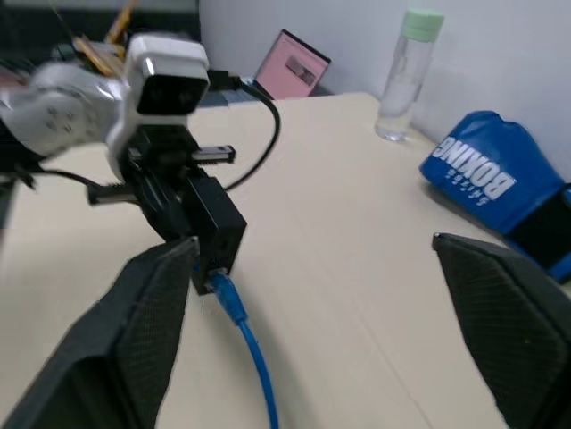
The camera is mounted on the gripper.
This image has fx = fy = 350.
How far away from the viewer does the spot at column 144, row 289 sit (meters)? 0.068
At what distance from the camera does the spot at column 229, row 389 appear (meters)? 0.318
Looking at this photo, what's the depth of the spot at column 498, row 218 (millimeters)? 510
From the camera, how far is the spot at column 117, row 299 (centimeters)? 6.6
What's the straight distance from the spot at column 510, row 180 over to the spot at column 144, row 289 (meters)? 0.566
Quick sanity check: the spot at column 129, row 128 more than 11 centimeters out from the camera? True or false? True.
